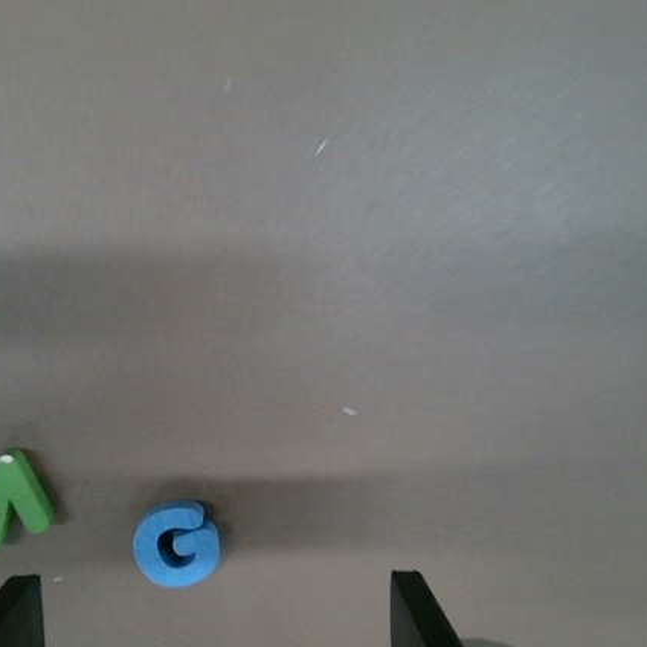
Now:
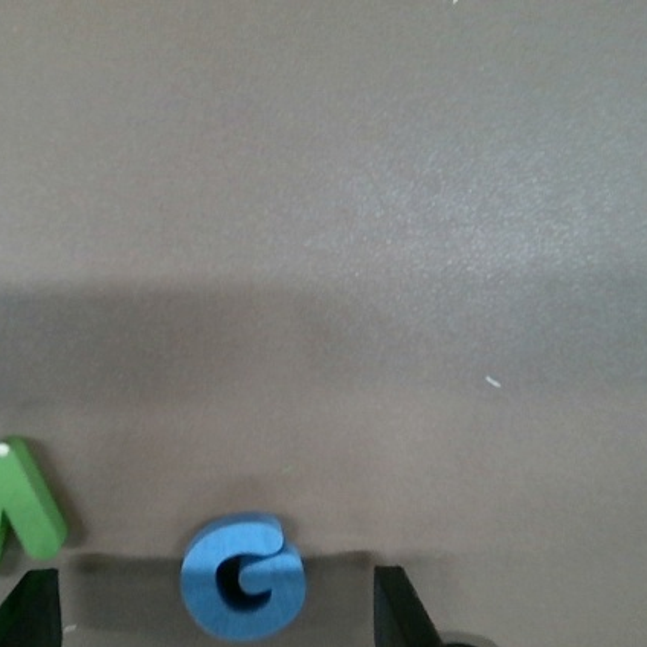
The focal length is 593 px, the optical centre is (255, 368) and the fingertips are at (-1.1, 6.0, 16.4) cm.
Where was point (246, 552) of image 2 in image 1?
[177, 527]
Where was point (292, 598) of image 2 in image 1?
[209, 558]
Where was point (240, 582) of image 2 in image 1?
[174, 547]
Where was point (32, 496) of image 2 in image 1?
[29, 490]
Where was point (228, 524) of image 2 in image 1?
[165, 508]
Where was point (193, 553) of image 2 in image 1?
[141, 528]
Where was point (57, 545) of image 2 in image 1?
[47, 523]
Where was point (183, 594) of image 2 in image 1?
[135, 555]
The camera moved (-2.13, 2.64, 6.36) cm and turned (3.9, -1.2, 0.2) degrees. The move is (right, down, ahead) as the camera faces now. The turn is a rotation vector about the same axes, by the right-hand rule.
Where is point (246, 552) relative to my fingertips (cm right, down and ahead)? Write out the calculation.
Same point in image 1: (177, 527)
Lens distortion: small
Without the rotation = (177, 527) rotated by (-3.9, 1.2, -0.2) degrees = (189, 571)
Shift in x = 189 − 246 = -57 px
Pixels from centre = 189 − 255 = -66 px
Depth = (focal length × move right − pixels from centre × move ahead) ÷ shift = (593 × (-2.13) − (-66) × 6.36) ÷ (-57) = (-1263.09 − (-419.76)) ÷ (-57) = -843.33 ÷ (-57) = 14.8 cm
Right of the camera = (x − centre x) × depth ÷ focal length = (246 − 255) × 14.8 ÷ 593 = -0.2 cm
Down from the camera = (y − centre y) × depth ÷ focal length = (552 − 368) × 14.8 ÷ 593 = 4.6 cm
From the fingertips = (right, down, depth) − fingertips = (-0.2, 4.6, 14.8) − (-1.1, 6.0, 16.4) = (0.9, -1.4, -1.6) cm
Would closing now pinch that exact spot? maybe
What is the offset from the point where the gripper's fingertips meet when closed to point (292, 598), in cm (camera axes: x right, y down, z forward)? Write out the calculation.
Same point in image 1: (209, 558)
Lens distortion: small
Without the rotation = (209, 558) rotated by (-3.9, 1.2, -0.2) degrees = (221, 603)
Shift in x = 221 − 292 = -71 px
Pixels from centre = 221 − 255 = -34 px
Depth = (focal length × move right − pixels from centre × move ahead) ÷ shift = (593 × (-2.13) − (-34) × 6.36) ÷ (-71) = (-1263.09 − (-216.24)) ÷ (-71) = -1046.85 ÷ (-71) = 14.7 cm
Right of the camera = (x − centre x) × depth ÷ focal length = (292 − 255) × 14.7 ÷ 593 = 0.9 cm
Down from the camera = (y − centre y) × depth ÷ focal length = (598 − 368) × 14.7 ÷ 593 = 5.7 cm
From the fingertips = (right, down, depth) − fingertips = (0.9, 5.7, 14.7) − (-1.1, 6.0, 16.4) = (2.0, -0.3, -1.7) cm
Would closing now pinch that exact spot? yes
